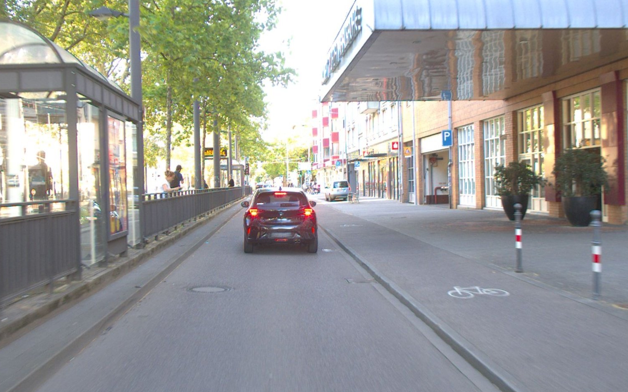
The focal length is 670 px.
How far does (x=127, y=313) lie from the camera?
26.3ft

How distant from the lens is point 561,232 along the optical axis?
1742 centimetres

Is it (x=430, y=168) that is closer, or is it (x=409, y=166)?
(x=430, y=168)

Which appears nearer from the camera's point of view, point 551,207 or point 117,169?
point 117,169

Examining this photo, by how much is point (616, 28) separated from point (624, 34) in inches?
25.3

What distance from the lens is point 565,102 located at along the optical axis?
885 inches

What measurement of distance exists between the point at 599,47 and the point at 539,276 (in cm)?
830

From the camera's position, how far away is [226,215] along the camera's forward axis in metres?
30.4

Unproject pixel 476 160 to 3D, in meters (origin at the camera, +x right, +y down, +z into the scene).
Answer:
(7.37, -1.55, 30.88)

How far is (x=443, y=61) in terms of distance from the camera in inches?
698

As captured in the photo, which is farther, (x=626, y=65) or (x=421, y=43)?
(x=626, y=65)

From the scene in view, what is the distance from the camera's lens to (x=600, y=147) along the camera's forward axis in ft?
66.4

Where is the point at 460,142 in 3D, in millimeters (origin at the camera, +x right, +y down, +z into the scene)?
(7352, -2554, 34023)

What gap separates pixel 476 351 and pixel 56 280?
4.51 meters

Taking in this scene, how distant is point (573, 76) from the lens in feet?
69.3

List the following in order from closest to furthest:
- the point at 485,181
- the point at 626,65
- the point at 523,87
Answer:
the point at 626,65 → the point at 523,87 → the point at 485,181

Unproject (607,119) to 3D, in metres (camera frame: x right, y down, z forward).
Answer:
(8.22, -2.06, 19.14)

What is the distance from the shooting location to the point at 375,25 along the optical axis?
46.6 feet

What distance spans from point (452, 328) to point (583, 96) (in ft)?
52.7

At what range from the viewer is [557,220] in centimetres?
2137

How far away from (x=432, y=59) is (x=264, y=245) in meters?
6.76

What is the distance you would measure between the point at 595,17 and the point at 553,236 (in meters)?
5.22

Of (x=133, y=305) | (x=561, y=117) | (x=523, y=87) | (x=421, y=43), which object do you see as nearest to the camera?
(x=133, y=305)
